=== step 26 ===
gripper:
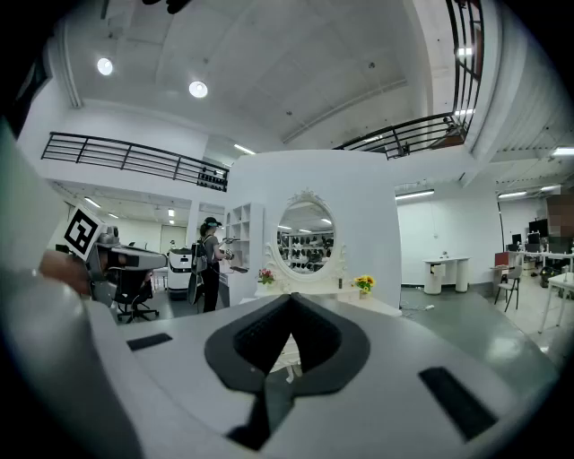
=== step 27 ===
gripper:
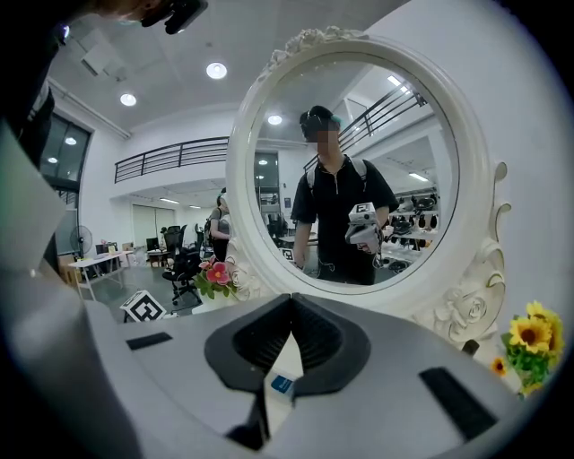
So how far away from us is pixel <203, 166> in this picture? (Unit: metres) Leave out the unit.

3.09

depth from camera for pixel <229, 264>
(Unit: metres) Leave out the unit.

0.35

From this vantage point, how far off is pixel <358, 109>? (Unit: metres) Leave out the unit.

3.04

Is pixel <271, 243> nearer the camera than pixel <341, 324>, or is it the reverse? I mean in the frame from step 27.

pixel <341, 324>

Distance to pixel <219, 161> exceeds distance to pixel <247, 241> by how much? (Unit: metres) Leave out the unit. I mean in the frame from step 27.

2.88

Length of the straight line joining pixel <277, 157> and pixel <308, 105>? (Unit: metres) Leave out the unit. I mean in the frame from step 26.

3.41

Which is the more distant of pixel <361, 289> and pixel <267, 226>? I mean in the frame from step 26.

pixel <267, 226>

